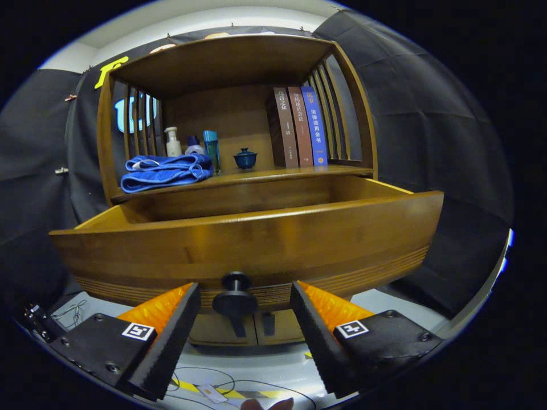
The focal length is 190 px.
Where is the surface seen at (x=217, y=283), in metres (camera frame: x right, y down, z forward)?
(-0.050, 0.084, 0.152)

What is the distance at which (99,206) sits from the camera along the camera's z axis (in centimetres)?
80.9

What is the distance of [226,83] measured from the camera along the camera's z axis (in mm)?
508

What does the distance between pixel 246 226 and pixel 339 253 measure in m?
0.093

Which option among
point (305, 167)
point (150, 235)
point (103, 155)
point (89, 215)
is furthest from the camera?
point (89, 215)

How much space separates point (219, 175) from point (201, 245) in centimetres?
32.4

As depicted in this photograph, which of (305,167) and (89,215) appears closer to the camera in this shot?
(305,167)

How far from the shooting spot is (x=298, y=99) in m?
0.433

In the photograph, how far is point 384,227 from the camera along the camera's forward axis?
166mm

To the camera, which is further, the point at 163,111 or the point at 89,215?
the point at 89,215

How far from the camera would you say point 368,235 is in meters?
0.164

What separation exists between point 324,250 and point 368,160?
26.3 centimetres

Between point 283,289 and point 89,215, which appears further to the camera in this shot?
point 89,215

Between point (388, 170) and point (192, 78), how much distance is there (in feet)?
3.071

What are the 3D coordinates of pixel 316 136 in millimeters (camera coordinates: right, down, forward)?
(121, -210, 466)

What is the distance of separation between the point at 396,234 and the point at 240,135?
1.908 ft

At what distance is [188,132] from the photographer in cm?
56.5

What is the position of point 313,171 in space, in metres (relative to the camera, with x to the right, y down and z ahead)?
(0.074, -0.070, 0.334)

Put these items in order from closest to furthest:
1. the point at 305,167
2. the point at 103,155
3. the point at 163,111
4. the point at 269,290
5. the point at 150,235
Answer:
the point at 150,235 < the point at 269,290 < the point at 103,155 < the point at 305,167 < the point at 163,111

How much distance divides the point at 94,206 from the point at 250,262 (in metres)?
1.296

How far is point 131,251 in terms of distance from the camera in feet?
0.435

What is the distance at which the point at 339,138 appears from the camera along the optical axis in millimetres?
439

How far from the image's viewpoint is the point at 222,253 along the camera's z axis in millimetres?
145
